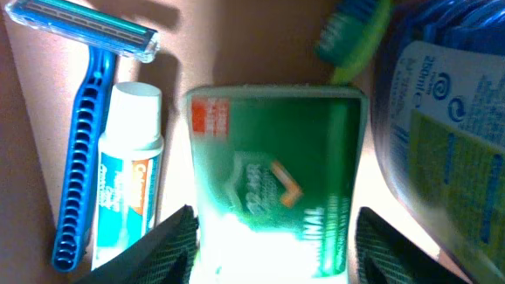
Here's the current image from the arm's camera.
Q1. To center the gripper on the blue razor, go left or right?
A1. Left

Q2. Please say if the rounded blue plastic bottle is on the left or right of the tool.
A2. Right

Q3. What's the range from the camera to the blue razor, in centimetres?
A3. 8.9 centimetres

Q4. Find the depth of the rounded blue plastic bottle. In centimetres, please.
A4. 6.5 centimetres

